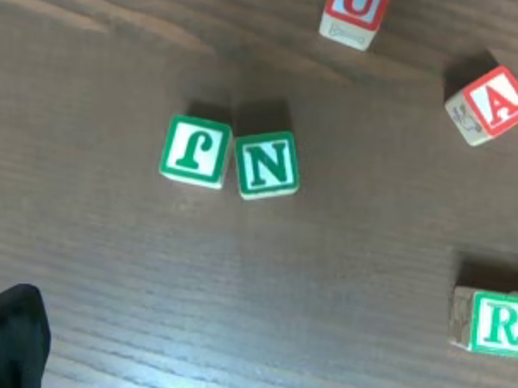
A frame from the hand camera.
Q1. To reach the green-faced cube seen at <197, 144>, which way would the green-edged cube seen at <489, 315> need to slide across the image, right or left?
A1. Left.

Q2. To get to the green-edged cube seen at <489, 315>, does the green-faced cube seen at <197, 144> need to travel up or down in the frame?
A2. Down.

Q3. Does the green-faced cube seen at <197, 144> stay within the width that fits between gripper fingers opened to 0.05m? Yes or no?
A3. Yes.

